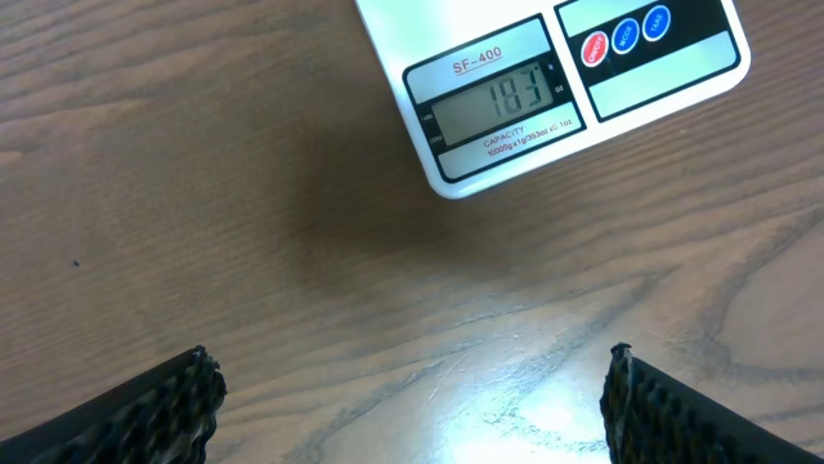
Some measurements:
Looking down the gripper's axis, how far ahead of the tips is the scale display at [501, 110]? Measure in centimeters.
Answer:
11.9 cm
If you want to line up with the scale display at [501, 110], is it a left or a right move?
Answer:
right
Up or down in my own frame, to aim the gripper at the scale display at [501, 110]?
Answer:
up
